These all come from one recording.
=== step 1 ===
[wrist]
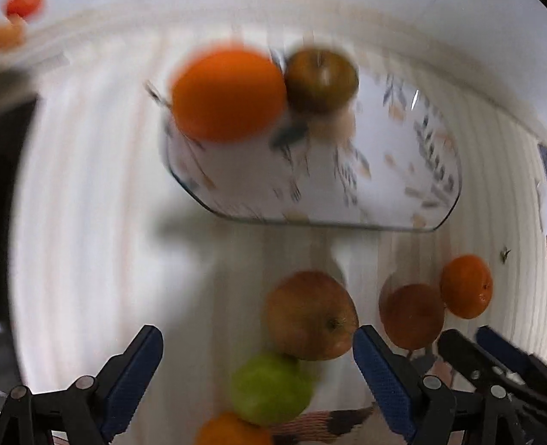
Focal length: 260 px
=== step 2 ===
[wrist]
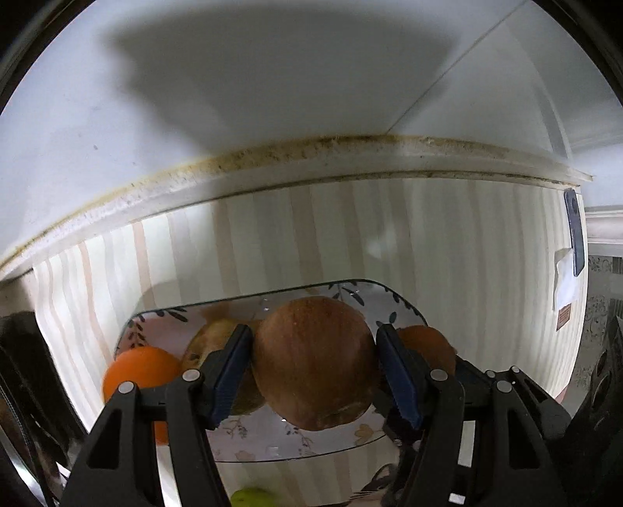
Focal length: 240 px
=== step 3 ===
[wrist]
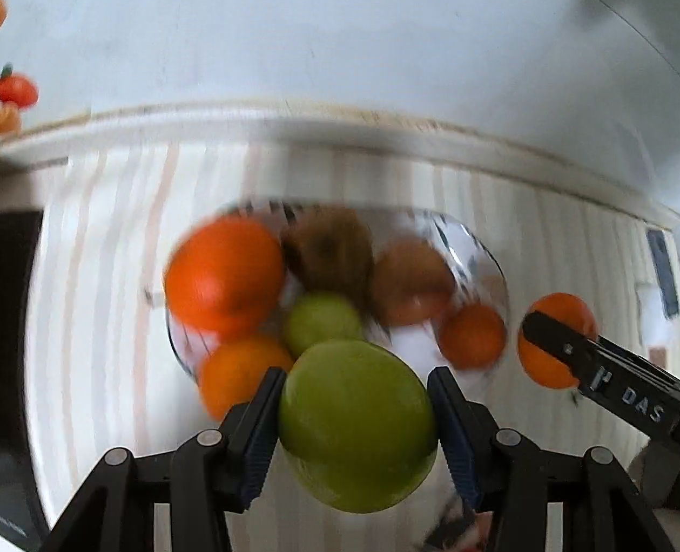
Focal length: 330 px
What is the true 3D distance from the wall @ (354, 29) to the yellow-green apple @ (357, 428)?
about 23.8 cm
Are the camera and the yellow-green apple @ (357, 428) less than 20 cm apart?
yes
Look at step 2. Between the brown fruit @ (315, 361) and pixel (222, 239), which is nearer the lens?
the brown fruit @ (315, 361)
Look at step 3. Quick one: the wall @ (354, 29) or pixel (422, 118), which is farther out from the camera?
pixel (422, 118)
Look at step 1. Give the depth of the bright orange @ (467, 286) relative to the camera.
about 18.9 cm
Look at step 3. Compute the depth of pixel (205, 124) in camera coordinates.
about 26.7 cm
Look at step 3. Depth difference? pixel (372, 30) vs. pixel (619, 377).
about 8.4 cm
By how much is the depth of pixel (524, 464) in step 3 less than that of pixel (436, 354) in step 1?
15.7 cm
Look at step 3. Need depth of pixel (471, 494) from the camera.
about 6.0 cm
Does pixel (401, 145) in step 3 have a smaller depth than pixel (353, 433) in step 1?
no
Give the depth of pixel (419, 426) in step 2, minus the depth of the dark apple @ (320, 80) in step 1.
-10.0 cm
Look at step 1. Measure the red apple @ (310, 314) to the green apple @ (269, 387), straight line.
about 5.8 cm
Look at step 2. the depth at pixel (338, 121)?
about 12.2 cm
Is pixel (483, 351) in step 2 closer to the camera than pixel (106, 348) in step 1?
no
